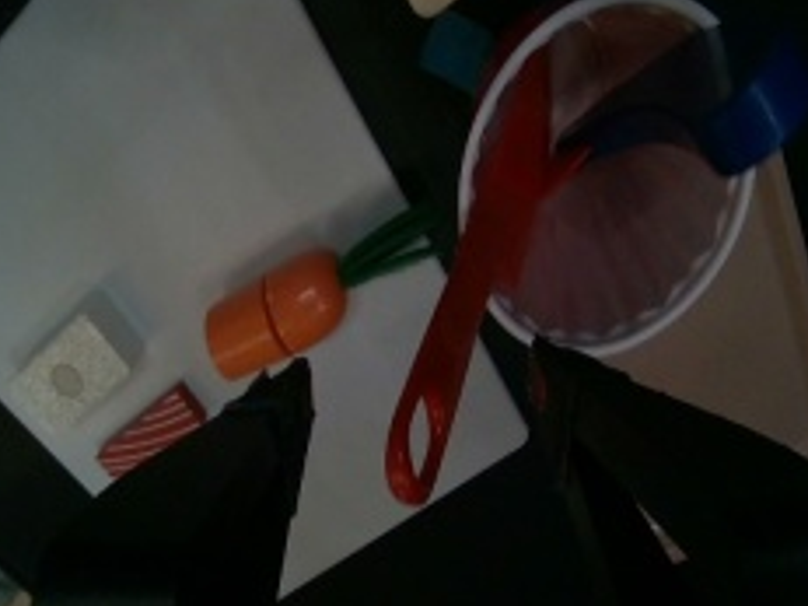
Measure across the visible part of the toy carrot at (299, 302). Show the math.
Actual span ~ 13.3 cm
Edge pixels: (210, 356), (432, 223)
Span in the image = sqrt((432 - 210)**2 + (356 - 223)**2) = 259 px
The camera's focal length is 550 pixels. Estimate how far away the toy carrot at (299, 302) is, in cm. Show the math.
Distance = focal length * actual span / span in the image = 550 * 13.3 / 259 = 28.2 cm
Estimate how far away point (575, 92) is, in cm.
28.2
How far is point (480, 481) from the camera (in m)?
0.389
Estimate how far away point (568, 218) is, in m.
0.265
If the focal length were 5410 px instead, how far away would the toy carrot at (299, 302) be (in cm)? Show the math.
Distance = focal length * actual span / span in the image = 5410 * 13.3 / 259 = 277.8 cm
